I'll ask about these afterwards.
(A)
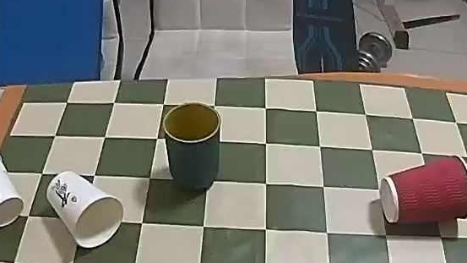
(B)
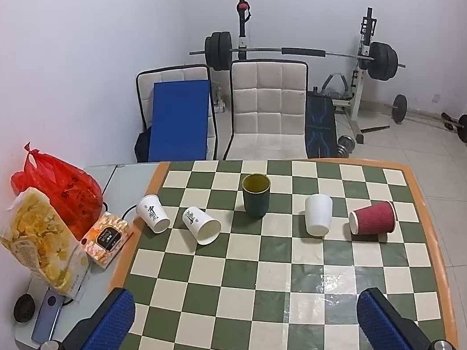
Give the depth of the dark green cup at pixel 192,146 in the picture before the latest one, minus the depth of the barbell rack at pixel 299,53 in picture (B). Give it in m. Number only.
-1.181

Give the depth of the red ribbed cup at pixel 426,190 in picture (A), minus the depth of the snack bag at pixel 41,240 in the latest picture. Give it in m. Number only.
0.147

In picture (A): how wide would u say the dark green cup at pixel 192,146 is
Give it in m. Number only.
0.067

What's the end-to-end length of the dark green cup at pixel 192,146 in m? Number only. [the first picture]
0.121

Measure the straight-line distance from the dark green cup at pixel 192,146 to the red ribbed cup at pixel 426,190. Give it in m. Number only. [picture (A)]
0.304

